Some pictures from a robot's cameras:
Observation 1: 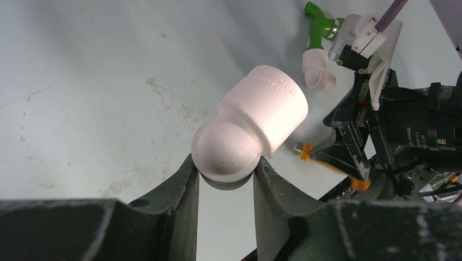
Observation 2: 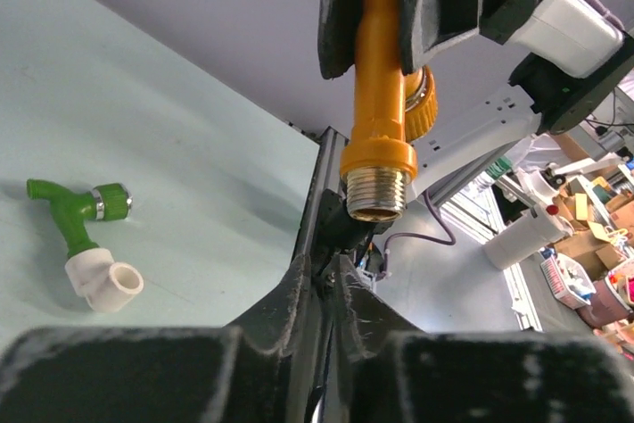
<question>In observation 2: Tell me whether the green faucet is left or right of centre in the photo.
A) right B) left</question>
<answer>B</answer>
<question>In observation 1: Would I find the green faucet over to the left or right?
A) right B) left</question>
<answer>A</answer>
